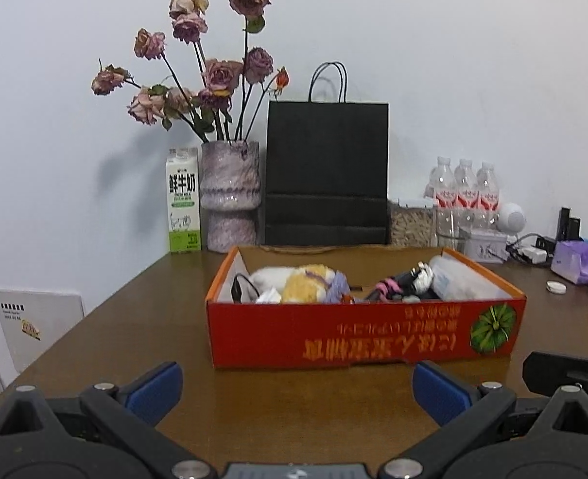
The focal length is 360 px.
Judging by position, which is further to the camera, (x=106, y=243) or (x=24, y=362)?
(x=24, y=362)

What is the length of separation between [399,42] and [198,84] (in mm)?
491

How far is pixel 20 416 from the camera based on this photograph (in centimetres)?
6.7

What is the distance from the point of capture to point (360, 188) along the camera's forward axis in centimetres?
73.0

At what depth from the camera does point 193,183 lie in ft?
2.506

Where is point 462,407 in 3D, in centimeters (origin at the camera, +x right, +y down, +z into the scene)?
(5.2, 5.0, 9.3)

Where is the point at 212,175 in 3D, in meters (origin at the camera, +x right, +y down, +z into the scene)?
(-0.168, -0.135, 0.736)

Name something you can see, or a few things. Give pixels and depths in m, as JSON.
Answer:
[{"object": "brown wooden table", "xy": [165, 319], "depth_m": 0.443}, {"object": "red box", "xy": [365, 333], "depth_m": 0.319}]

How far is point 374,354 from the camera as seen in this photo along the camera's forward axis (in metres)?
0.325

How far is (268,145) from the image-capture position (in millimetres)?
731

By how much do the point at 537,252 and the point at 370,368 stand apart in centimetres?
65.8

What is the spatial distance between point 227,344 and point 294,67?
0.690 m

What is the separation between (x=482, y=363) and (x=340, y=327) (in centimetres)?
16.3

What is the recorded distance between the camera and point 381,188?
0.725 metres

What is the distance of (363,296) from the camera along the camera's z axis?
522 mm

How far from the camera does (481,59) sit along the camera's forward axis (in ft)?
2.485

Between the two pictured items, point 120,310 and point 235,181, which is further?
point 235,181

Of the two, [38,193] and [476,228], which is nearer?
[476,228]
